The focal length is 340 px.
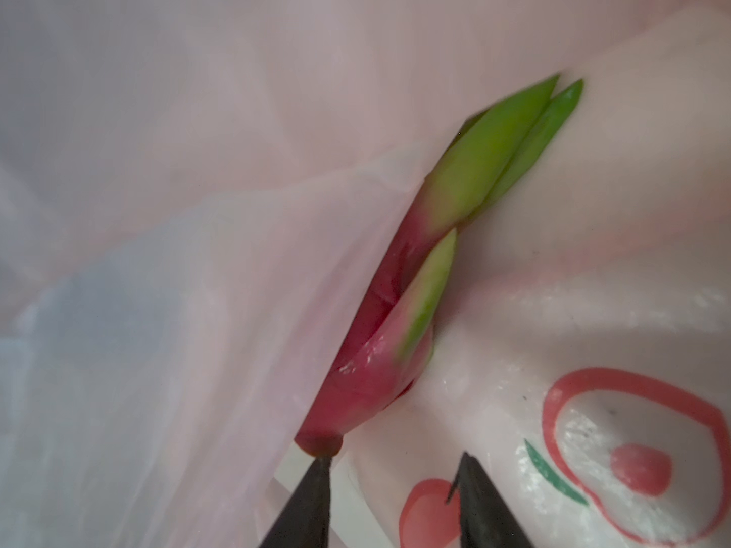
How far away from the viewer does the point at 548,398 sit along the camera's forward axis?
115 mm

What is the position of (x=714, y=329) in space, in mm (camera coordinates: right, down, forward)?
(91, 14, 81)

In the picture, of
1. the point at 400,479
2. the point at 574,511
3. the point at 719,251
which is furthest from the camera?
the point at 400,479

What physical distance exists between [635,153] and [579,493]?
0.103m

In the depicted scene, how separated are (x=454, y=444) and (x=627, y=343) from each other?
83 millimetres

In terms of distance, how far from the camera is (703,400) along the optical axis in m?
0.081

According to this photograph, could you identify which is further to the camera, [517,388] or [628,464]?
[517,388]

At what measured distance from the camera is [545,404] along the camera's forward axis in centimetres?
11.6

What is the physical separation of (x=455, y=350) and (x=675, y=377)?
0.259ft

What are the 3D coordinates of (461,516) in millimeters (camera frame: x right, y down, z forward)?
(25, 59, 86)

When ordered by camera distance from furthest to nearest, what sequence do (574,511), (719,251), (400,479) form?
(400,479) → (574,511) → (719,251)

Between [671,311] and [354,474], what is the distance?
188mm

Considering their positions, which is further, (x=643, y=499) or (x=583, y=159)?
(x=583, y=159)

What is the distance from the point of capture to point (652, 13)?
0.098 metres

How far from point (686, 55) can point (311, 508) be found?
0.148m

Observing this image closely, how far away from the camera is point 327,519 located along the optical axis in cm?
8.9

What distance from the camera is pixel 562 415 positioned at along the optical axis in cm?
11.1

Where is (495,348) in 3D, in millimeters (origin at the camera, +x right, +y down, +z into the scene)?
(54, 29, 135)

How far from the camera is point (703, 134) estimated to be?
0.084m

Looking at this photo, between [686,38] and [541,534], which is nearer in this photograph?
[686,38]

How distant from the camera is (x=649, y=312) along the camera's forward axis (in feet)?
0.304

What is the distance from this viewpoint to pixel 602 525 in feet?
0.322
